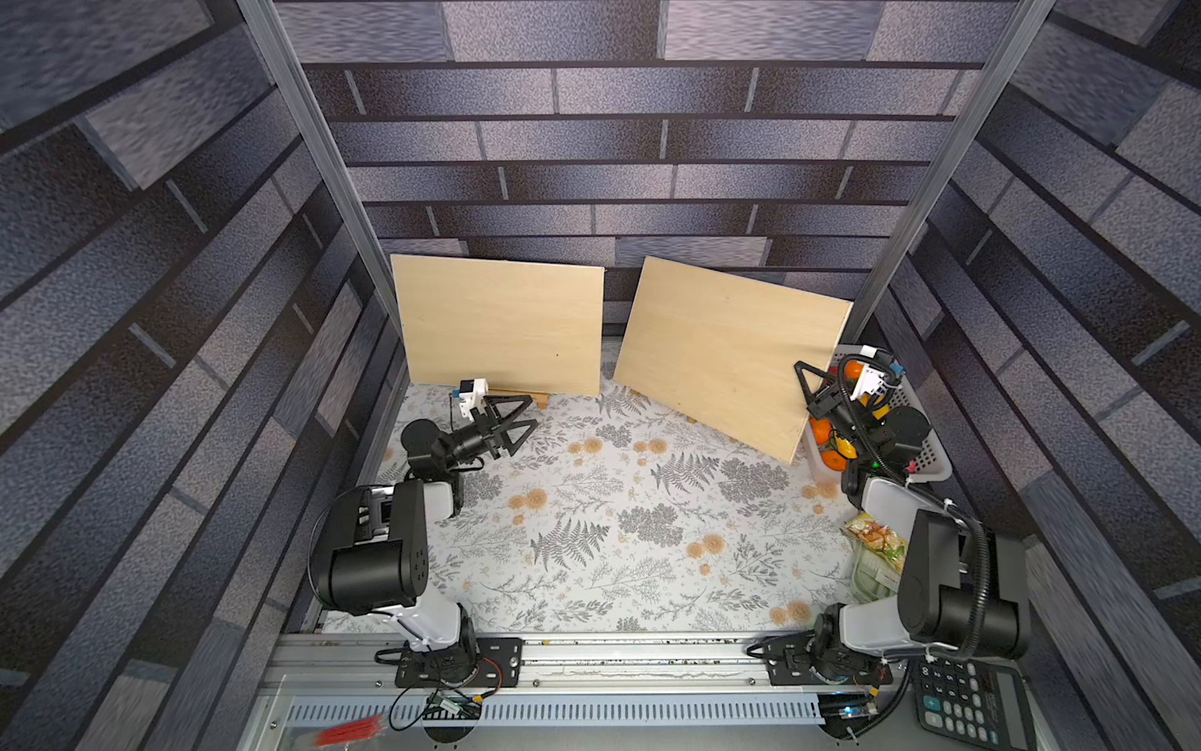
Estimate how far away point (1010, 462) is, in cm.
76.1
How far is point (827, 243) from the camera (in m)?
1.060
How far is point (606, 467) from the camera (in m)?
0.991
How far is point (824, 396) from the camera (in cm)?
75.7
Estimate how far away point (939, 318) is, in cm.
92.0
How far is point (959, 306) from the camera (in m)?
0.871
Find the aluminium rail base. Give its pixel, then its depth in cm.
(864, 693), 73.1 cm
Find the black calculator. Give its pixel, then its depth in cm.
(968, 697), 70.7 cm
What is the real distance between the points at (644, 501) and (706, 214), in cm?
63.9
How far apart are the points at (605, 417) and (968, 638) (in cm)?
76.3
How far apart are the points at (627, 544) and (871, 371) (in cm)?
53.1
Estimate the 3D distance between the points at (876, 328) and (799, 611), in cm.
72.2
